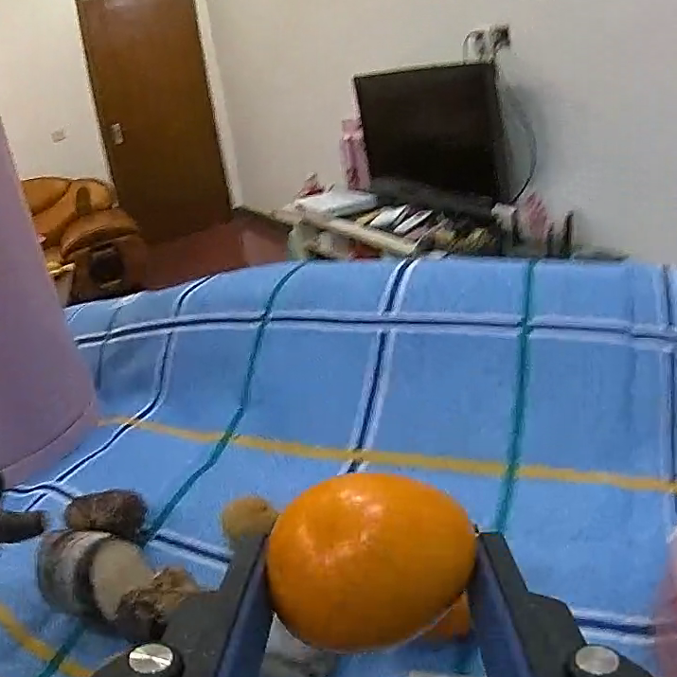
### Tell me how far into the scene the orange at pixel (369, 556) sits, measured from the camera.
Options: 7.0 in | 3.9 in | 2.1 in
3.9 in

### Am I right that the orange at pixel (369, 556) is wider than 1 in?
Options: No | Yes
Yes

